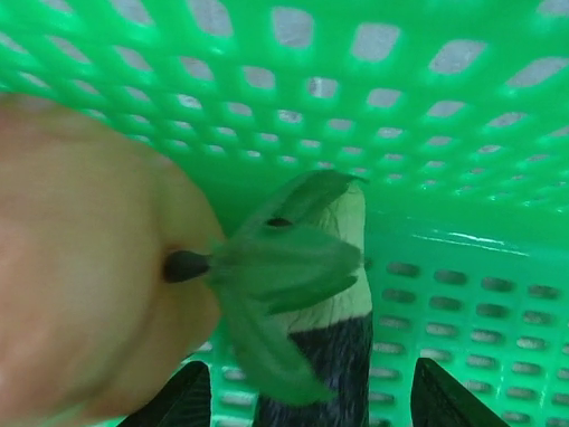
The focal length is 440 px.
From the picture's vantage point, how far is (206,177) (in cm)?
10.4

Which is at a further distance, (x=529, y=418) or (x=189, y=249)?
(x=529, y=418)

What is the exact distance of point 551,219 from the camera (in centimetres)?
9.9

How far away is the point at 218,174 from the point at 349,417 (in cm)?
6.0

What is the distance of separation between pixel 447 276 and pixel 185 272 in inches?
2.50

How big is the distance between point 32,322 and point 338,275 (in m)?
0.05

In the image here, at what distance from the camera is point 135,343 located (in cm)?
7.2

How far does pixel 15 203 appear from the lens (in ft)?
0.21

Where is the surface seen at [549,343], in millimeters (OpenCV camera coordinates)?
(67, 33, 106)

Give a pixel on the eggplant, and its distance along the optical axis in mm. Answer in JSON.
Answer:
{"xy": [314, 348], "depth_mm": 84}

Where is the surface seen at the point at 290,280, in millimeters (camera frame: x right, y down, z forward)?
(1, 13, 83)

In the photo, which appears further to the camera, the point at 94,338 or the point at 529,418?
the point at 529,418

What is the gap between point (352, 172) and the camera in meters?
0.09

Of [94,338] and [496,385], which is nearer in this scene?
[94,338]

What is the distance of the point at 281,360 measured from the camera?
8.3cm

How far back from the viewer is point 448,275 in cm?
10.5

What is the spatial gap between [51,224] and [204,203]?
1.40 inches

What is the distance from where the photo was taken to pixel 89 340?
0.214 feet

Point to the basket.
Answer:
[477,67]
